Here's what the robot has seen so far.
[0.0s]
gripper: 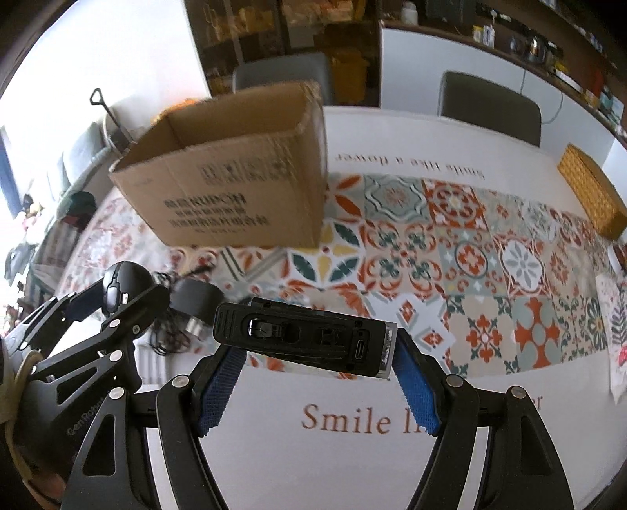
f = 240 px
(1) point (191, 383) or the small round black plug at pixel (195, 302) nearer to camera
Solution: point (191, 383)
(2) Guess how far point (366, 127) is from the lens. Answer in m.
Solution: 0.438 m
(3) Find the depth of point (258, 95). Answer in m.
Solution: 0.239 m
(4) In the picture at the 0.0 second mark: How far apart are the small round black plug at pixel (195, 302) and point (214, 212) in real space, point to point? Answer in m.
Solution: 0.097 m
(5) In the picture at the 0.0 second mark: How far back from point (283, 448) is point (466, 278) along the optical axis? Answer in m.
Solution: 0.068 m
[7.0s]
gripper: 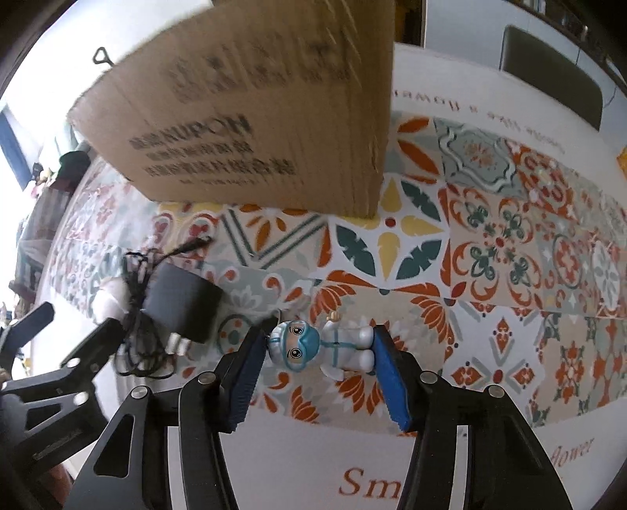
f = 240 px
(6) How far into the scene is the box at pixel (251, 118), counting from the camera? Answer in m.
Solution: 0.093 m
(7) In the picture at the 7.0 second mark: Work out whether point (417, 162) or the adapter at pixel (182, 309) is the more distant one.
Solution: point (417, 162)
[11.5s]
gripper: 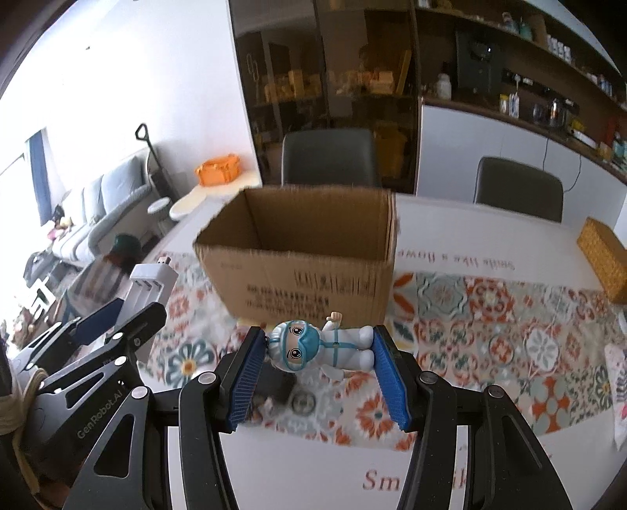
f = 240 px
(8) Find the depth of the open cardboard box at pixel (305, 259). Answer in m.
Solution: 0.223 m
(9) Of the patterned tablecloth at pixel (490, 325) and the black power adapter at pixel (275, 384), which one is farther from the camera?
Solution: the patterned tablecloth
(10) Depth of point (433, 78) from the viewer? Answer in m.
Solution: 0.811 m
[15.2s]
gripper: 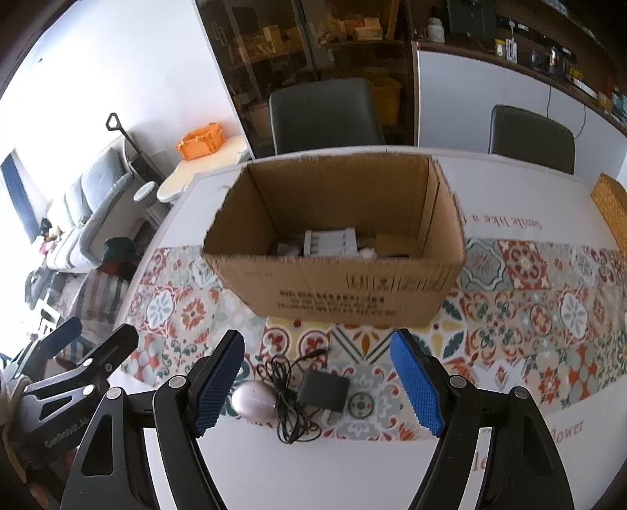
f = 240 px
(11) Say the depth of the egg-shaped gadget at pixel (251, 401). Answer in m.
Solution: 0.239 m
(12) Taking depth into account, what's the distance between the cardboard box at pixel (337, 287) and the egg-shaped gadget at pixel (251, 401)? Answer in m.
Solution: 0.165 m
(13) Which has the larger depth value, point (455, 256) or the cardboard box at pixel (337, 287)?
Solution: the cardboard box at pixel (337, 287)
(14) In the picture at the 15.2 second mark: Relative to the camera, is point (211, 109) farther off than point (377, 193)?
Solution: yes
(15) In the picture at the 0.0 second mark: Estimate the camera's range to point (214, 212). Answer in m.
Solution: 0.236 m
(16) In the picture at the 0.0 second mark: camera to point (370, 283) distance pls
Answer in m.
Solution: 0.253 m
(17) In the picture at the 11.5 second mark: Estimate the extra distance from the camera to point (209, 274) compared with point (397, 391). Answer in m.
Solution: 0.219 m
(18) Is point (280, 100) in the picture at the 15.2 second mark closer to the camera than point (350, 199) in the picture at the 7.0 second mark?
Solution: no
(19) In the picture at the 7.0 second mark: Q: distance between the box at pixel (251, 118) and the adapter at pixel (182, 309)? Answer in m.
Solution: 0.117 m
